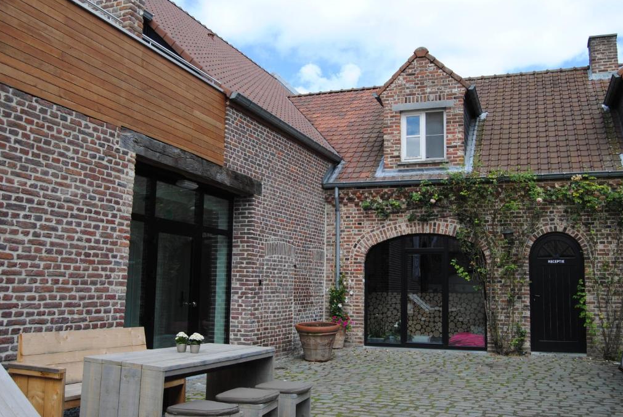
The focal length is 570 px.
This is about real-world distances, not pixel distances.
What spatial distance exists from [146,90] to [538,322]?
27.3ft

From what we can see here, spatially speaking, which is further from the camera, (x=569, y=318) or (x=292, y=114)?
(x=292, y=114)

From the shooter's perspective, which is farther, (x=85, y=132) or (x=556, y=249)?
(x=556, y=249)

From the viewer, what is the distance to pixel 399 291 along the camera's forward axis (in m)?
11.9

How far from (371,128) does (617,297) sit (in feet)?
22.0

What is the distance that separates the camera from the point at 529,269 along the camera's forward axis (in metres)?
11.0

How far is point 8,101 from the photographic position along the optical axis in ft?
17.1

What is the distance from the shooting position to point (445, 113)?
1227cm

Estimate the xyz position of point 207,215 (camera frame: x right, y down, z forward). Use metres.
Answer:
(-1.65, 0.12, 9.04)

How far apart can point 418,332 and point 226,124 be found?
5.96 metres

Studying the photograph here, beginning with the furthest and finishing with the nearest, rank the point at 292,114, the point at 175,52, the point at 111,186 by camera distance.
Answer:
the point at 292,114
the point at 175,52
the point at 111,186

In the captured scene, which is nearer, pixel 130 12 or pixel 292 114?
pixel 130 12

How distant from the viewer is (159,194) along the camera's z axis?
7782 mm

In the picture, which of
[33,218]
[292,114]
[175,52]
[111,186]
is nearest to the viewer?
[33,218]

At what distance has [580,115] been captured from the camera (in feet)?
41.5

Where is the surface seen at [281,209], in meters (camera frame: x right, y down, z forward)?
(-0.56, 0.01, 10.53)

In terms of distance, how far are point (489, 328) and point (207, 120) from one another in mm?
6759

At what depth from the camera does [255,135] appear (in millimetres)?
9692

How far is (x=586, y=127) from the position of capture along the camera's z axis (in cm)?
1221

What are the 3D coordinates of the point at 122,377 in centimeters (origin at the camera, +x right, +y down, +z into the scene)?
(-147, 132, 443)

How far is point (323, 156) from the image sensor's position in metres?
12.5

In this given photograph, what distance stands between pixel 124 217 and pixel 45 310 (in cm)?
146

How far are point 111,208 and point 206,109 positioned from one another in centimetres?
252
